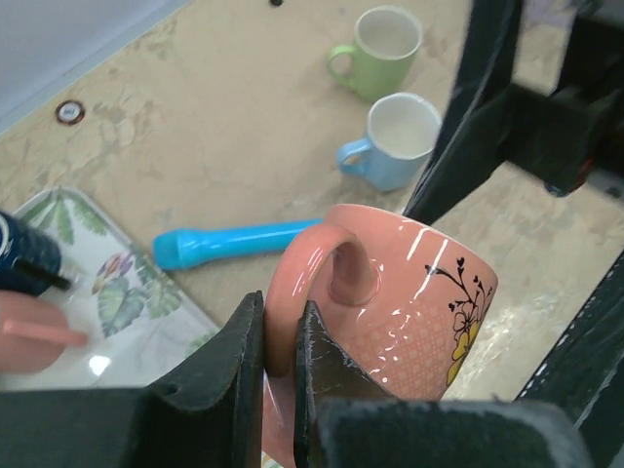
camera range to the blue mug seen at <394, 136>: 0.487 m
distance camera to the blue cylinder seen at <228, 245>: 0.483 m
depth reading for the surface at <145, 61>: 0.600 m
the surface at <604, 280> distance from lens: 0.528 m
the surface at <196, 95> vs the surface at <151, 286> farther: the surface at <196, 95>
true distance the blue cylinder seen at <228, 245> to the blue mug seen at <394, 136>: 0.229 m
